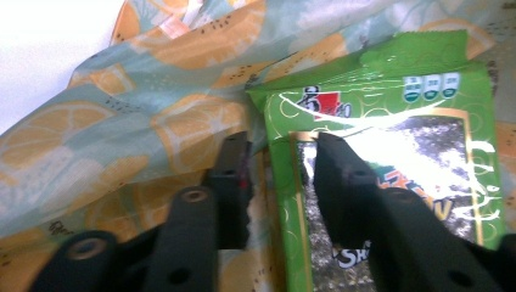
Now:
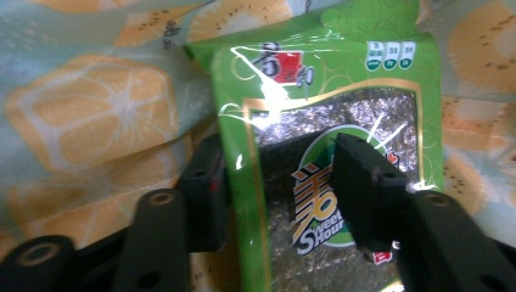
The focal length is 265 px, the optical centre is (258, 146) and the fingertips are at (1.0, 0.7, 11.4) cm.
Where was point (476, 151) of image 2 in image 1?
out of view
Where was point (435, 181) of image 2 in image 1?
[492, 210]
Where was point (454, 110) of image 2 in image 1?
out of view
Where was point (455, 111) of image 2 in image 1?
out of view
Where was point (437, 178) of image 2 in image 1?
[495, 206]
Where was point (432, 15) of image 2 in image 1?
[498, 45]
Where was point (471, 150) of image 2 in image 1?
out of view
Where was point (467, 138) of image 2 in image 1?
out of view
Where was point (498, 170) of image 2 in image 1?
out of view
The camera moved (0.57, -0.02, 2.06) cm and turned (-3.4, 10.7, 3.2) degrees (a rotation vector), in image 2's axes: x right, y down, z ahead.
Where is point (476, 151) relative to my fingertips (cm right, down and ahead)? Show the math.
Same point in image 1: out of view, so can't triangulate
Depth ~ 12.4 cm
Right of the camera = (x - centre x) * depth / focal length = (476 - 258) * 12.4 / 265 = 10.2 cm
Down from the camera = (y - centre y) * depth / focal length = (151 - 146) * 12.4 / 265 = 0.2 cm
From the fingertips = (right, down, depth) - fingertips = (10.2, 0.2, 12.4) - (1.0, 0.7, 11.4) = (9.2, -0.5, 1.0) cm
Between the fingers? no
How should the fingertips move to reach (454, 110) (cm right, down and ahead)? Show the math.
Same point in image 1: out of view, so can't triangulate
Depth ~ 12.9 cm
Right of the camera ~ 9.7 cm
Down from the camera ~ -1.8 cm
From the fingertips = (right, down, depth) - fingertips = (9.7, -1.8, 12.9) - (1.0, 0.7, 11.4) = (8.7, -2.5, 1.5) cm
Between the fingers? no
